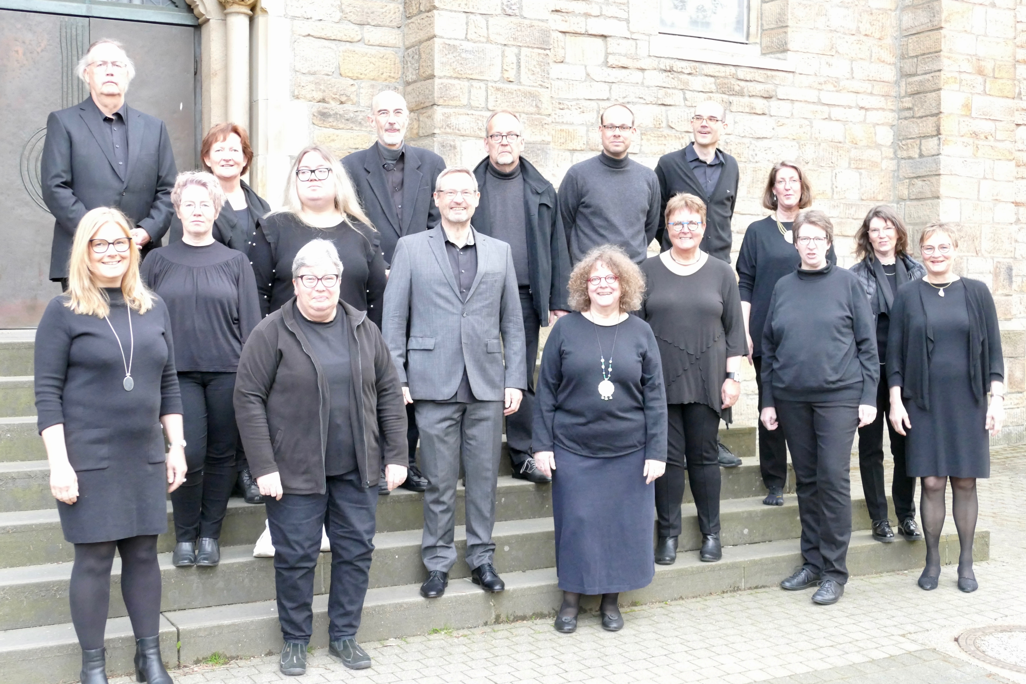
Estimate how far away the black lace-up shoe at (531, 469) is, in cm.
623.3
